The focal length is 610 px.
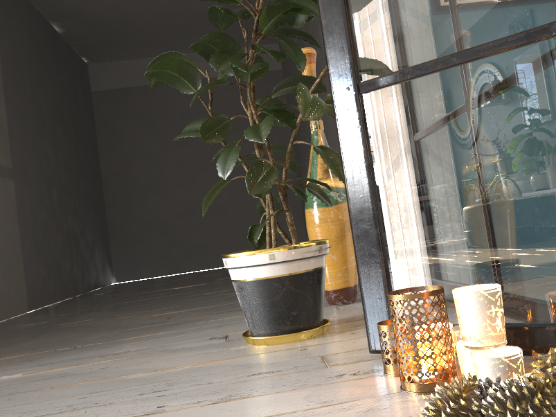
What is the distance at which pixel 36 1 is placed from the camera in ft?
20.4

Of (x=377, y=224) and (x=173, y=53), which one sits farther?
(x=173, y=53)

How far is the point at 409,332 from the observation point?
1243 millimetres

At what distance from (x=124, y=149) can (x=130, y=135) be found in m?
0.21

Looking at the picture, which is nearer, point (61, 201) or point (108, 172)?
point (61, 201)

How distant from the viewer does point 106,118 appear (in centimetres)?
842

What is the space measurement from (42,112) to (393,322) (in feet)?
18.6

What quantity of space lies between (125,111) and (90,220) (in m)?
1.78

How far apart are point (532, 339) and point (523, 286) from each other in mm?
109

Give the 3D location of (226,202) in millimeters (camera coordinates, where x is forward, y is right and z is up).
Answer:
(8454, -709, 83)

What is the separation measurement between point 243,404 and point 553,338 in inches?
25.3

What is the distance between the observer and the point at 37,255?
17.9 ft

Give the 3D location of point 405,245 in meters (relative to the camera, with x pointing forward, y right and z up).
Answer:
(1.44, 0.30, -0.09)

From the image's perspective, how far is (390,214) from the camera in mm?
1458

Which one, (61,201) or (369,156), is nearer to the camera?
(369,156)

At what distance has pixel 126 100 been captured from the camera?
8.45 metres

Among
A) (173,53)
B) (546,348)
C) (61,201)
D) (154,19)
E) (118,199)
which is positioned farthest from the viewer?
(118,199)

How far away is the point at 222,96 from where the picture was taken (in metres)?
8.52

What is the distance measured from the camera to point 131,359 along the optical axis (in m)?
2.04

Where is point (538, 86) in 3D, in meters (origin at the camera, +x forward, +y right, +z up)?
(1.21, 0.53, 0.25)

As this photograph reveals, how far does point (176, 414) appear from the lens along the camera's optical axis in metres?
1.28

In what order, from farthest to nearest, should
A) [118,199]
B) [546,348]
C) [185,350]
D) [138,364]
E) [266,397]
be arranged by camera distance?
1. [118,199]
2. [185,350]
3. [138,364]
4. [266,397]
5. [546,348]

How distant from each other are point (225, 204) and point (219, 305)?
5.14 metres
